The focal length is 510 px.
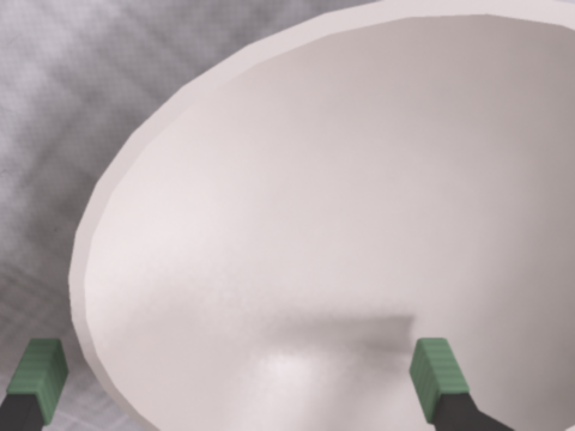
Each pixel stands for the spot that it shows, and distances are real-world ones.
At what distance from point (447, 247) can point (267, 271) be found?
47mm

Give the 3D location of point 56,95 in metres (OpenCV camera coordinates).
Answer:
(-0.050, -0.026, 0.108)

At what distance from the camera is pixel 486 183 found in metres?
0.125

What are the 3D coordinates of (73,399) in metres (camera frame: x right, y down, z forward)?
(-0.072, 0.062, 0.168)

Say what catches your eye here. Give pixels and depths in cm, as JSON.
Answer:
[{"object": "bowl", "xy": [373, 225], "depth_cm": 13.0}]

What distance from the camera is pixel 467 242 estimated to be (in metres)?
0.135

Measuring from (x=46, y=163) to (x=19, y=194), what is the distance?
0.012m

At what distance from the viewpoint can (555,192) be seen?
12.2 cm

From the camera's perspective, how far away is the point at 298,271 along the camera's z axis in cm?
13.7

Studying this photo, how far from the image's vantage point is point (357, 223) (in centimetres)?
12.9

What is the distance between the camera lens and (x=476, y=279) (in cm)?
14.3

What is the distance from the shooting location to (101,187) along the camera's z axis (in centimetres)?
8.6

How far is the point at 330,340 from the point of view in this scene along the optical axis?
0.503 feet
